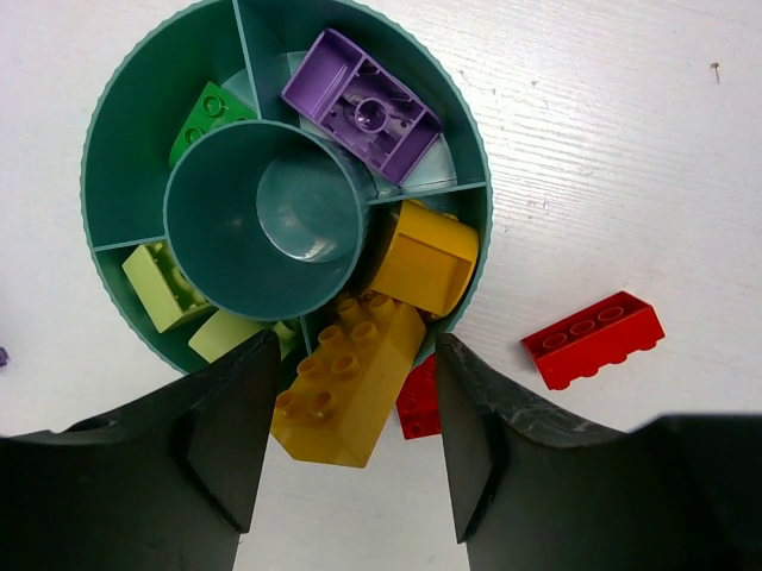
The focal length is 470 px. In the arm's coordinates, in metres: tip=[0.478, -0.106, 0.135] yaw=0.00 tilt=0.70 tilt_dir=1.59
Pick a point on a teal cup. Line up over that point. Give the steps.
Teal cup: pixel (266, 201)
Spot straight below the gripper: (358, 328)
Error right in the image ≈ -0.050 m
Error up in the image ≈ 0.044 m
Image right, in the arm's axes = (cos(yaw), sin(yaw)) = (cos(0.00), sin(0.00)) = (1.000, 0.000)
Image up, in the arm's axes = (-sin(yaw), cos(yaw)) = (0.000, 1.000)
Move = error right · image right + error up · image up = -0.050 · (1.000, 0.000) + 0.044 · (0.000, 1.000) = (-0.050, 0.044) m
Target = tip + move = (0.478, -0.106) + (-0.050, 0.044) = (0.428, -0.062) m
Length of the move = √((-0.050)² + 0.044²) = 0.067 m
Lined up before moving (within 0.02 m)? 0.067 ≥ 0.02, so no
